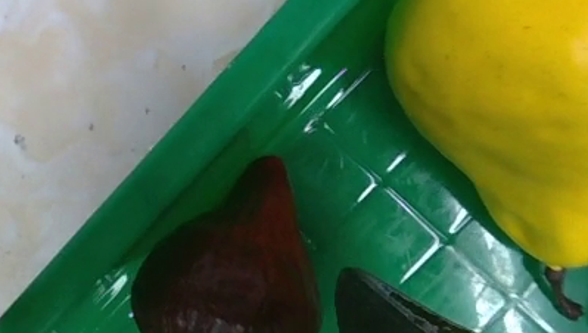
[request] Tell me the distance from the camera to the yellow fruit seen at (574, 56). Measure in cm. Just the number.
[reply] 12.7
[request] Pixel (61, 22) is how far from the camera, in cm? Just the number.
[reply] 20.1
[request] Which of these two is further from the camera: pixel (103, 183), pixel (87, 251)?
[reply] pixel (103, 183)
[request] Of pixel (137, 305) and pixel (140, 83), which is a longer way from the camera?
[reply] pixel (140, 83)
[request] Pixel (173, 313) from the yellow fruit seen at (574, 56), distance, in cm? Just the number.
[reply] 9.6
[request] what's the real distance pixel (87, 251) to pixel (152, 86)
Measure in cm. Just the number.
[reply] 7.7
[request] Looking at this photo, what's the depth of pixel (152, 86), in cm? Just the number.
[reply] 20.1
